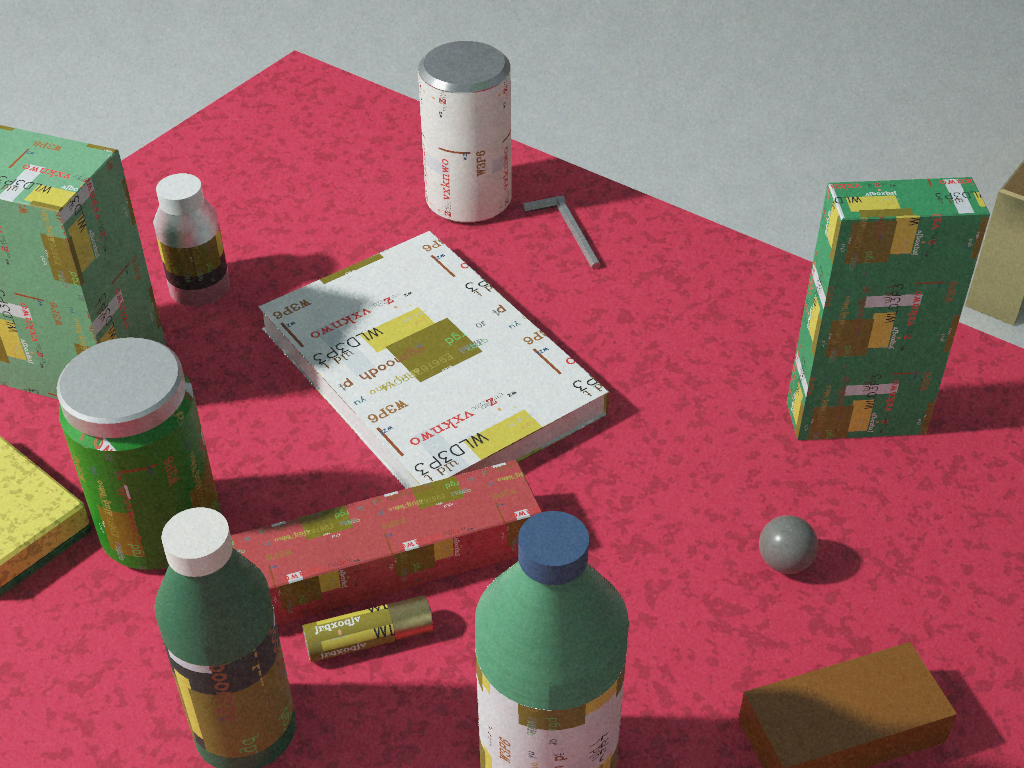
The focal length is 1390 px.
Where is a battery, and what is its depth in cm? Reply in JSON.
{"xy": [368, 628], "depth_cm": 76.7}
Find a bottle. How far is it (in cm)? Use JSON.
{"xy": [550, 654], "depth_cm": 60.2}
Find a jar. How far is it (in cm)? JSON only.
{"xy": [134, 444], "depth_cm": 74.4}
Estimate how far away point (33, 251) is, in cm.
82.7
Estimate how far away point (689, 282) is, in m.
1.005
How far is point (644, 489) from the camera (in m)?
0.863
